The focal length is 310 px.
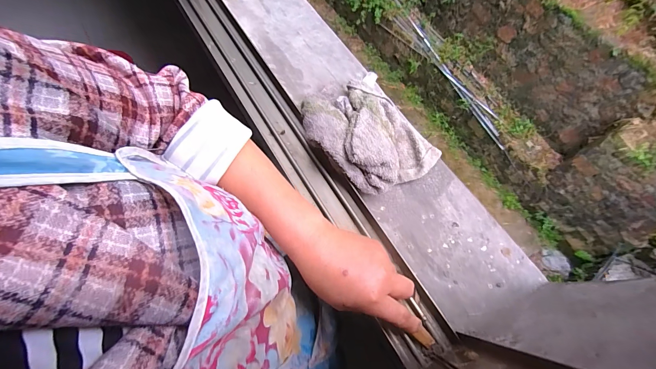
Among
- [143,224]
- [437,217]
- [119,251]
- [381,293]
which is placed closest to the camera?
[119,251]

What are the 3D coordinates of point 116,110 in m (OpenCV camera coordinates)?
(-0.173, -0.060, 0.254)

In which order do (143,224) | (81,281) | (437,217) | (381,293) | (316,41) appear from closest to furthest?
(81,281) → (143,224) → (381,293) → (437,217) → (316,41)

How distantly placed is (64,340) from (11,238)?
0.06m

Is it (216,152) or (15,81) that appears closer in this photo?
(15,81)

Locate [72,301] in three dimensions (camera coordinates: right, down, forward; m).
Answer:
(-0.114, 0.052, 0.139)

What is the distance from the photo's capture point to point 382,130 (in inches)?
16.63

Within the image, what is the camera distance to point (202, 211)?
0.735ft

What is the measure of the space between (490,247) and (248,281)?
0.32m

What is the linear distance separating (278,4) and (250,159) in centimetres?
41.0

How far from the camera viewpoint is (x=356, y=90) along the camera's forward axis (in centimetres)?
46.9

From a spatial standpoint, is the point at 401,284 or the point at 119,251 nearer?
the point at 119,251

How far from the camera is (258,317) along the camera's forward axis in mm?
249

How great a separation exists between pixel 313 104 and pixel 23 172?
0.32 m

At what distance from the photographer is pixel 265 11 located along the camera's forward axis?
58.5cm

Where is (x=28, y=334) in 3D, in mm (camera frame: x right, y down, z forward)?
(-138, 69, 144)

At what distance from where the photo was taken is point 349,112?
44.4 cm

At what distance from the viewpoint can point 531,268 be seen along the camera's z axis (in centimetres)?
39.0

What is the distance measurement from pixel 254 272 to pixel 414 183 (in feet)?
0.91

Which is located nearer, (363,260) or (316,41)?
(363,260)

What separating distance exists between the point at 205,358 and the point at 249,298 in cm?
4.6

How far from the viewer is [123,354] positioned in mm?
164

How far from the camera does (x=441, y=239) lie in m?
0.41
